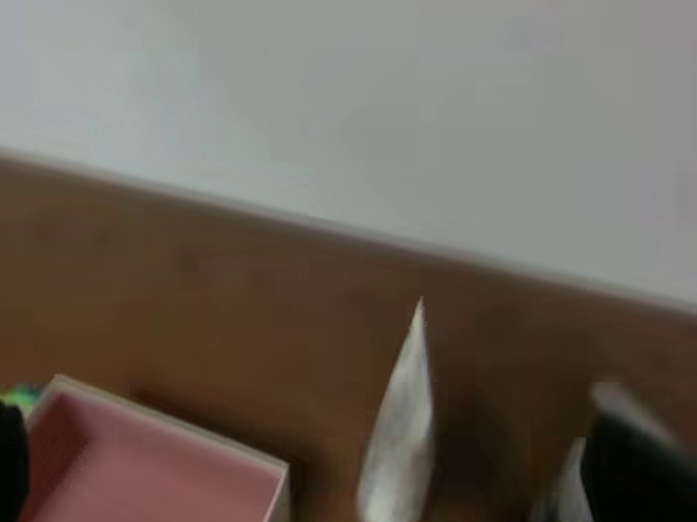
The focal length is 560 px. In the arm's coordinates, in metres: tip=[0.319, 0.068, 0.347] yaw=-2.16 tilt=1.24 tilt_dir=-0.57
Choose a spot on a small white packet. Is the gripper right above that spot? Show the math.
Small white packet: at (396, 476)
Going straight down, the gripper lands: below the picture
Gap right in the picture: about 0.045 m
Gap up in the picture: about 0.113 m
Picture right, in the arm's axes = (cos(yaw), sin(yaw)) = (cos(-2.16), sin(-2.16)) = (-0.556, -0.831)
Picture up, in the arm's axes = (-sin(yaw), cos(yaw)) = (0.831, -0.556)
Move = gap right * picture right + gap up * picture up = 0.045 * (-0.556, -0.831) + 0.113 * (0.831, -0.556) = (0.069, -0.100) m
Goal = tip + move = (0.319, 0.068) + (0.069, -0.100) = (0.388, -0.032) m
Distance to move = sqrt(0.069^2 + (-0.100)^2) = 0.121 m
Lined up (within 0.02 m)? 0.121 >= 0.02, so no
